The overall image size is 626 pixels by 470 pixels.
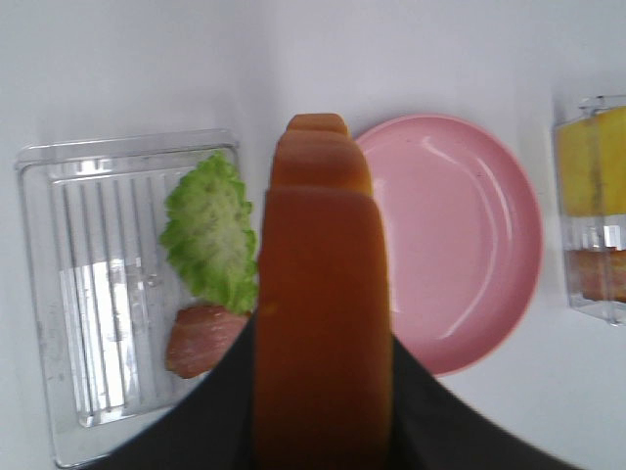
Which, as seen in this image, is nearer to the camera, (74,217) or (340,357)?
(340,357)

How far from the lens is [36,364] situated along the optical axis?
330 mm

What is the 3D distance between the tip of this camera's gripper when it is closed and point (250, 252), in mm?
193

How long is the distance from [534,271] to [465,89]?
0.554 feet

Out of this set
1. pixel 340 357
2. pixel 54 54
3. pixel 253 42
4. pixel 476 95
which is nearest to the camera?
pixel 340 357

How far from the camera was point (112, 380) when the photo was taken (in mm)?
344

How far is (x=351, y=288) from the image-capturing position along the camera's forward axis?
6.6 centimetres

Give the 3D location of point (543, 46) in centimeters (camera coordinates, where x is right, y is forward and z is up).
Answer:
(21.7, 45.5, 15.6)

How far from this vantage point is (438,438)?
0.215 ft

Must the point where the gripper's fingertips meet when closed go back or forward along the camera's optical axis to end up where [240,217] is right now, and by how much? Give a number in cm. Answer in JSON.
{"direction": "forward", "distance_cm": 19.9}

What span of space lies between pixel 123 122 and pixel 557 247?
1.292ft

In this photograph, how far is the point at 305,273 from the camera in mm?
66

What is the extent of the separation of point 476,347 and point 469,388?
0.157 ft

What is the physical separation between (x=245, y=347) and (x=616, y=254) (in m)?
0.41

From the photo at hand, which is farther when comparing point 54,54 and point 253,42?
point 253,42

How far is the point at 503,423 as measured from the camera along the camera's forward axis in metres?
0.44

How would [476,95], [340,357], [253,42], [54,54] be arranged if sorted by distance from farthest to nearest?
1. [476,95]
2. [253,42]
3. [54,54]
4. [340,357]

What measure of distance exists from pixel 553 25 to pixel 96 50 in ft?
1.32

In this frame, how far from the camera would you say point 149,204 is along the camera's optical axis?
35.3 cm

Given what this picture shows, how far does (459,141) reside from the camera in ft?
1.35

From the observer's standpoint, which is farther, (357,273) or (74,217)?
(74,217)

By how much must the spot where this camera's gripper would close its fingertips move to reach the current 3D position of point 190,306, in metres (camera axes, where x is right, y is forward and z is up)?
(-0.090, 0.239, -0.038)

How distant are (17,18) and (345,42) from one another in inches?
9.40

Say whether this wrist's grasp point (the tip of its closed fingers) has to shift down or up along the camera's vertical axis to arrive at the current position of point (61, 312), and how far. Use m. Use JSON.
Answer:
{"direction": "down", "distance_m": 0.037}

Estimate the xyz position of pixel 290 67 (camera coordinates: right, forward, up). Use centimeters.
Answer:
(-1.7, 38.5, 11.7)

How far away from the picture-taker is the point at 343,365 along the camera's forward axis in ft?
0.21

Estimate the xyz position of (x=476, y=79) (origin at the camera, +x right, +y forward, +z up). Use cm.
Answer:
(14.8, 43.4, 11.9)
